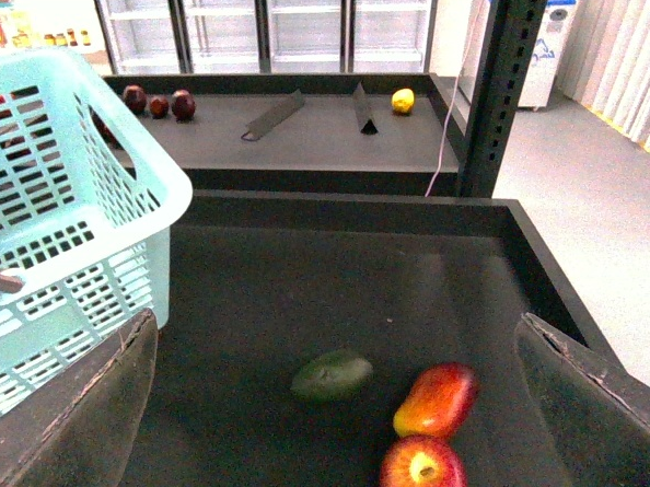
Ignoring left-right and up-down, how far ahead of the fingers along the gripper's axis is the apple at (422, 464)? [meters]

0.160

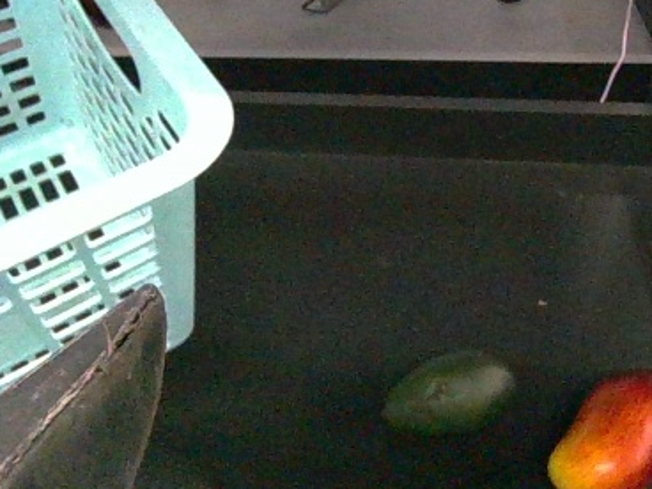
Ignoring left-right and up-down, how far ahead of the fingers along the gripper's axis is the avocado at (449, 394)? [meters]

0.275

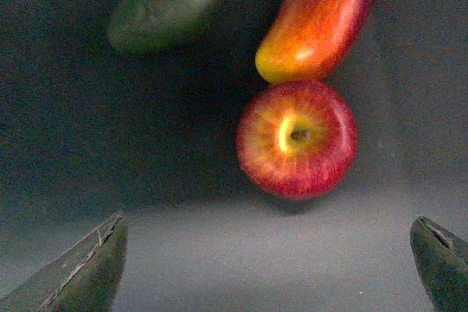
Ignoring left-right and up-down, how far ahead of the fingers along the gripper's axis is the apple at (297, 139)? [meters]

0.107

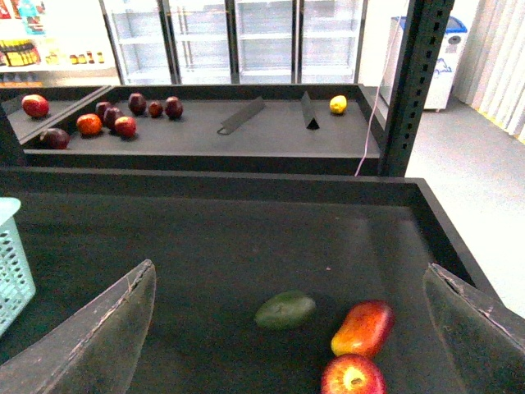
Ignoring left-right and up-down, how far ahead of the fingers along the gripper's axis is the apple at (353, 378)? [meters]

0.159

